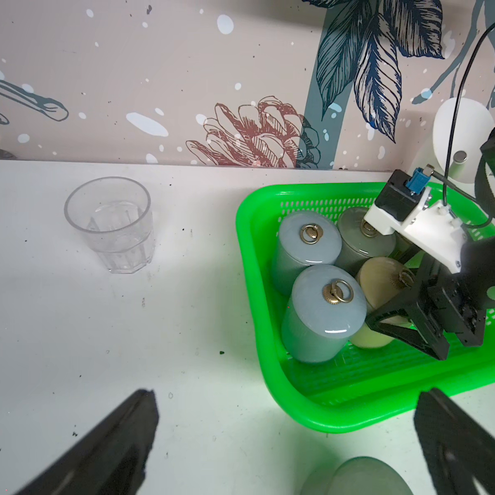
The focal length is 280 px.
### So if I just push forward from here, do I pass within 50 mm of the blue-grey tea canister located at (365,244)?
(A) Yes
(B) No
(B)

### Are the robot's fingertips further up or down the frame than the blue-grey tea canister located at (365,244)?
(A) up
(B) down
(B)

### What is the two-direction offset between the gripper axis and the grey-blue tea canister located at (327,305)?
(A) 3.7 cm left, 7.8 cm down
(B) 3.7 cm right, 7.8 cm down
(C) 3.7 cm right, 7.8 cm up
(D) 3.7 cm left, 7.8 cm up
(B)

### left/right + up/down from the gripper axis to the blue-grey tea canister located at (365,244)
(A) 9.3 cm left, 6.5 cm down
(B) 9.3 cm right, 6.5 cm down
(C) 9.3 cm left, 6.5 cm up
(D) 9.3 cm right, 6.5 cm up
(B)

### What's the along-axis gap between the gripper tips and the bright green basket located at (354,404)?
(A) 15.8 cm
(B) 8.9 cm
(B)

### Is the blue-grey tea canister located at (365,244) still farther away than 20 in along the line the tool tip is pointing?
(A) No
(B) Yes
(A)

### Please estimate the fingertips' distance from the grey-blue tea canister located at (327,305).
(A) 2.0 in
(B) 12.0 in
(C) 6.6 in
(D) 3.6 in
(C)

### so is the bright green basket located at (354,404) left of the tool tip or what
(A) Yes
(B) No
(B)

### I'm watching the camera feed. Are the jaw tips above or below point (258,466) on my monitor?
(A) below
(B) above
(B)

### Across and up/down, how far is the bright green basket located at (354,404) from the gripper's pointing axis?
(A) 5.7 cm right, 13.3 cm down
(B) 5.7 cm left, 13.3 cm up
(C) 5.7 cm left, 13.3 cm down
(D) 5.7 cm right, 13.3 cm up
(A)

